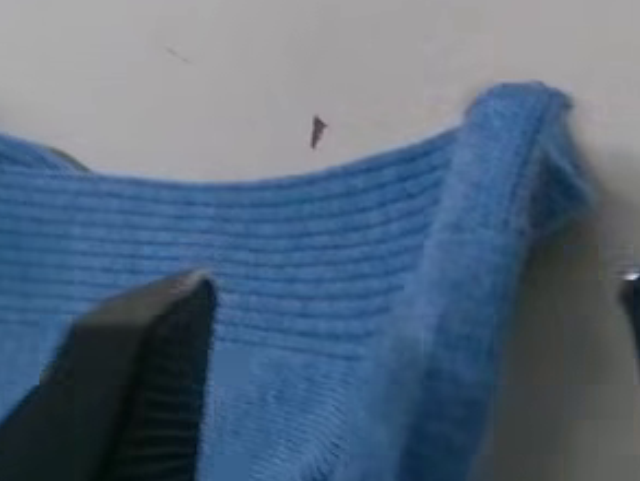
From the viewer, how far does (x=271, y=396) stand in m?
0.152

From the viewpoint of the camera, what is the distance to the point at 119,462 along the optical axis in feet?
0.218

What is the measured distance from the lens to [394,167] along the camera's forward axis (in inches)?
6.04

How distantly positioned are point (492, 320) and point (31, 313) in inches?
5.04

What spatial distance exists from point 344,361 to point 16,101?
0.139m

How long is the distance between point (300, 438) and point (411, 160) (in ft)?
0.168

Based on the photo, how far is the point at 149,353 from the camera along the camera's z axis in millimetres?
76

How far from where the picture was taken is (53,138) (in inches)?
8.73

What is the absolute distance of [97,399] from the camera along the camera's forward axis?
0.231ft

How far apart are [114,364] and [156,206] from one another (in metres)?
0.116

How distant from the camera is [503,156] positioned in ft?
0.380

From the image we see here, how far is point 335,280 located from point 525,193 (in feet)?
0.159

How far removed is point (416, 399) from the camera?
0.101 meters

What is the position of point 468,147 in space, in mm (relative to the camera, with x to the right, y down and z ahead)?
(21, -13, 120)

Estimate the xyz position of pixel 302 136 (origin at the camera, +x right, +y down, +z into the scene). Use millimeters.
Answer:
(-4, -22, 178)

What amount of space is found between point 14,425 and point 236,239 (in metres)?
0.104

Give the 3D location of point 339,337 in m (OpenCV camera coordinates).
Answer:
(0.003, 0.017, 0.148)

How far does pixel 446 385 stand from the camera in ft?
0.332
